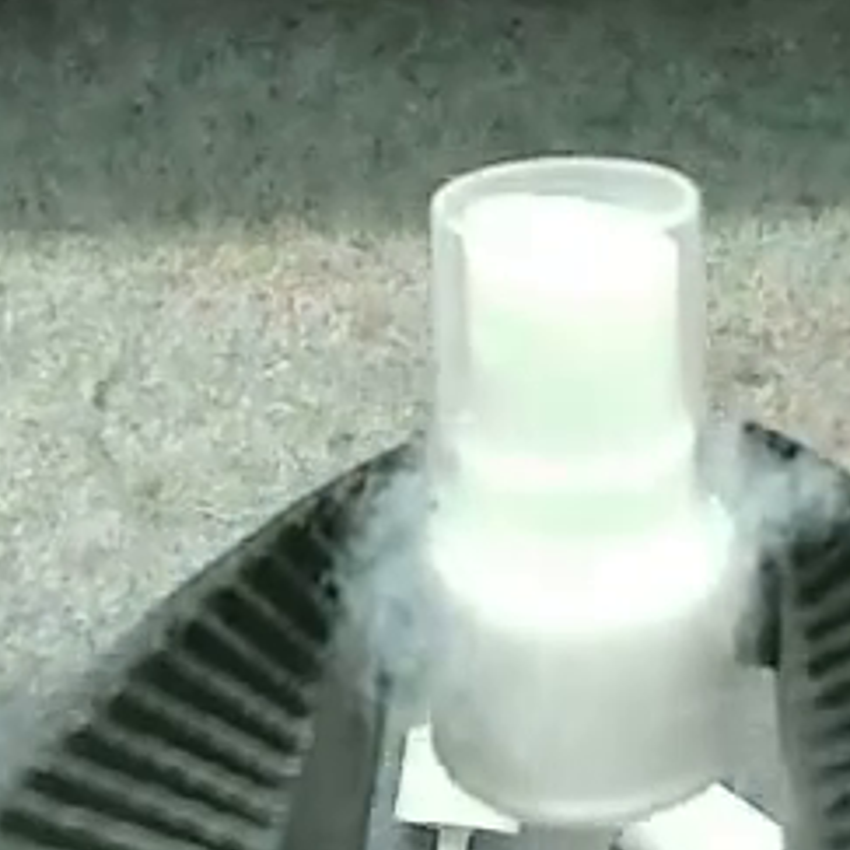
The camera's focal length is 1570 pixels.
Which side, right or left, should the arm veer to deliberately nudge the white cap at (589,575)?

right

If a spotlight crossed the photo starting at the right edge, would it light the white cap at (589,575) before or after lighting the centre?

before

